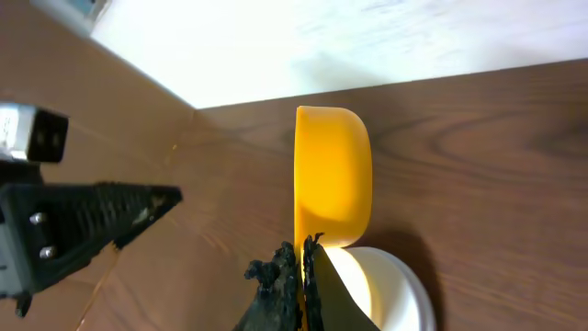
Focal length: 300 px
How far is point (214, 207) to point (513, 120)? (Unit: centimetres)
The vector from point (214, 207) to point (513, 120) has a length of 54.0 centimetres.
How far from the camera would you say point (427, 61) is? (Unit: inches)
From where the picture was taken, point (427, 61) is about 16.0 inches away.
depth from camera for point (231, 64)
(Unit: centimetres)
The range from the camera to point (231, 64) is 63.3 centimetres.
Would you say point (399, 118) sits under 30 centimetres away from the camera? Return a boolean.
false
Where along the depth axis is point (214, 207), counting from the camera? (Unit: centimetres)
In camera coordinates, point (214, 207) has a depth of 64.6 centimetres.
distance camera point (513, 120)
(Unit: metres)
In camera coordinates, point (513, 120) has a depth of 0.330 metres.
